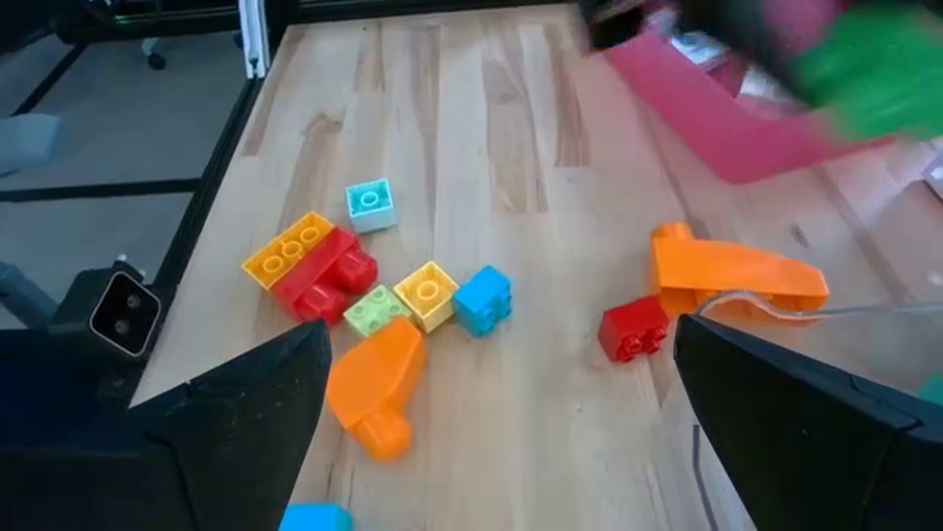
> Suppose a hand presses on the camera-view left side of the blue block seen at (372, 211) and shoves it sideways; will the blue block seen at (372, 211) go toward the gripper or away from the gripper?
toward the gripper
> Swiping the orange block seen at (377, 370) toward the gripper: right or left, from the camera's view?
right
